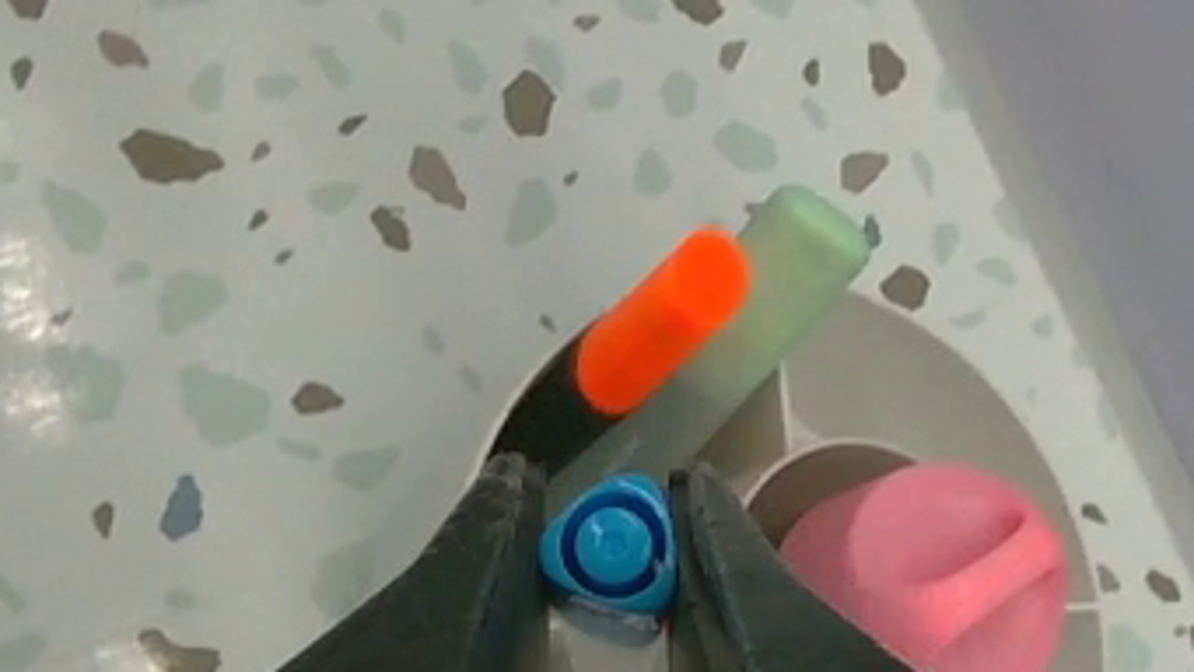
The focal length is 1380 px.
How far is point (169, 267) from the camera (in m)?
0.35
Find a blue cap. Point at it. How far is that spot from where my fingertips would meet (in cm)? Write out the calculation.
Where the fingertips would meet: pixel (606, 495), depth ≈ 14.9 cm
Blue cap: pixel (611, 551), depth ≈ 12.0 cm
Ahead = object depth − fingertip depth = 12.0 − 14.9 = -2.9 cm
Right of the fingertips ≈ 0.1 cm
Down from the fingertips ≈ 0.1 cm
Total distance = √(ahead² + right² + down²) = √((-2.9)² + 0.1² + 0.1²) = 2.9 cm
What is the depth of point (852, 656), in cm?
9.2
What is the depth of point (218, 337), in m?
0.35
